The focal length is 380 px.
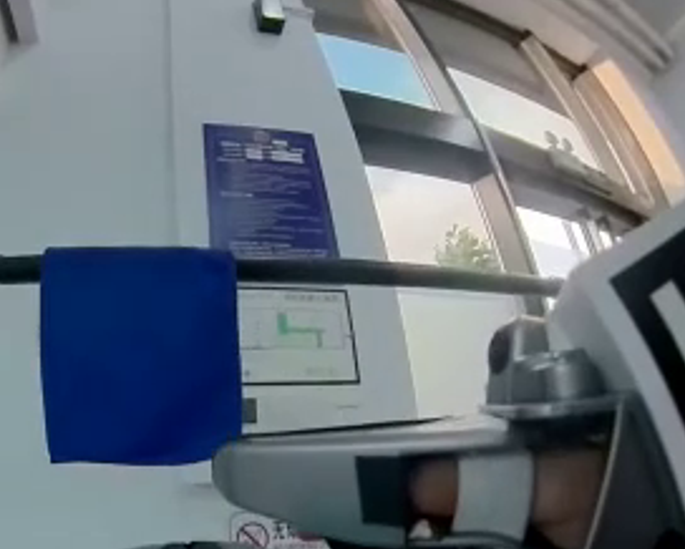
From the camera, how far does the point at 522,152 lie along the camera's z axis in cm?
213.7

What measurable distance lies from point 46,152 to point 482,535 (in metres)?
1.047

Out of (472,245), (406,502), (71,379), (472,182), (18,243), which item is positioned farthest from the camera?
(472,182)

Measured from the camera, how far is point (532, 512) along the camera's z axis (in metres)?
0.091

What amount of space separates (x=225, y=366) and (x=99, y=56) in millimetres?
1176

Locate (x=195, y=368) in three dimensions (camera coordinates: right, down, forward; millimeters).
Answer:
(-100, 64, 245)

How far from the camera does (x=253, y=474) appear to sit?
114mm

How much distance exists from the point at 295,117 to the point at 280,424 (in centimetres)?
83.2

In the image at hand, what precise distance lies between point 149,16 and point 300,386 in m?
1.290

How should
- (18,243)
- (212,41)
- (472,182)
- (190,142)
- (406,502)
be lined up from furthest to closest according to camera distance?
(472,182), (212,41), (190,142), (18,243), (406,502)

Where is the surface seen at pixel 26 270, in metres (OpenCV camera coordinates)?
(-0.239, -0.015, 0.230)

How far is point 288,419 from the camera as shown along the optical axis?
69.2cm

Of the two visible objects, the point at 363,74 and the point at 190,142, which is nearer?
the point at 190,142

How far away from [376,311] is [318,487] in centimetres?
80.0

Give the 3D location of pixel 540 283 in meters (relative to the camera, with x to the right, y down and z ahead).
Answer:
(0.243, 0.004, 0.490)

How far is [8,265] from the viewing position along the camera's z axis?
224 millimetres

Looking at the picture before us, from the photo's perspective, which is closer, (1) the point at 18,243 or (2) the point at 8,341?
(2) the point at 8,341

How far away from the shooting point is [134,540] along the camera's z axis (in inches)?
19.09

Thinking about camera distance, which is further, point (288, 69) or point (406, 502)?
point (288, 69)

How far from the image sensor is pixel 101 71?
922mm

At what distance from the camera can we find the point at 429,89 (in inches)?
87.58

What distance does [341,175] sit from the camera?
3.436 ft

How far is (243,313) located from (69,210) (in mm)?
458
